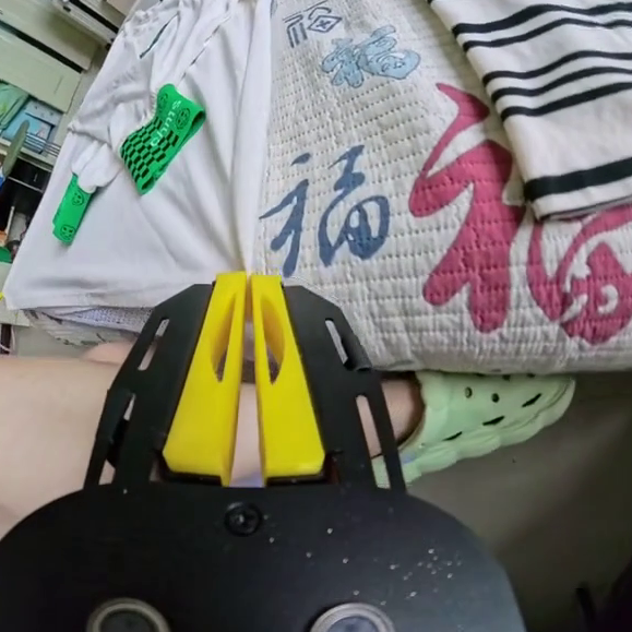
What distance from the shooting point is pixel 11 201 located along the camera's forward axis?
1.61 m

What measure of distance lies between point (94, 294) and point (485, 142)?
0.47 meters

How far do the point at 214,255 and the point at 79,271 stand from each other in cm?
26.9

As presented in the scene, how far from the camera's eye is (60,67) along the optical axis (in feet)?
4.82

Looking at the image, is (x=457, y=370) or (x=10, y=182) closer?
(x=457, y=370)

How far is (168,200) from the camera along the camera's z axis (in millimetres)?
312

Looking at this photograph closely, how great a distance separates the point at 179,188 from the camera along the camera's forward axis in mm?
307

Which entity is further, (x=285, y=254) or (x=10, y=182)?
(x=10, y=182)

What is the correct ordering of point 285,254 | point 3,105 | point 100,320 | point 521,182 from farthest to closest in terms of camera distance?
1. point 3,105
2. point 100,320
3. point 285,254
4. point 521,182

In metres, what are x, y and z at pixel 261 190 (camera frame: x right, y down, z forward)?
(-0.049, -0.117, 0.272)

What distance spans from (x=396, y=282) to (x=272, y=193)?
13.8cm

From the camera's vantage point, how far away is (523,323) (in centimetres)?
20.5

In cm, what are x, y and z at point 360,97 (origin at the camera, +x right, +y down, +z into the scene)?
(4.9, -19.5, 24.1)

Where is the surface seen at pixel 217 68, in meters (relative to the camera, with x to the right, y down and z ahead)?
(-0.115, -0.325, 0.311)

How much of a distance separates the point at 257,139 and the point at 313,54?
126 mm

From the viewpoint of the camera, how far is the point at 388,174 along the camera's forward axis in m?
0.23

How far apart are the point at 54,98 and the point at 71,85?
232mm

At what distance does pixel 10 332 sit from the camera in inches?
75.53

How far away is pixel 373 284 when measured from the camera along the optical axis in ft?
0.78

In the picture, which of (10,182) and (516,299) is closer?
(516,299)

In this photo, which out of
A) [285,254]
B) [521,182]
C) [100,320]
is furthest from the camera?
[100,320]

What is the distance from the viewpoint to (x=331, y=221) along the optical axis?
9.72 inches

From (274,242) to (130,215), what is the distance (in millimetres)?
227
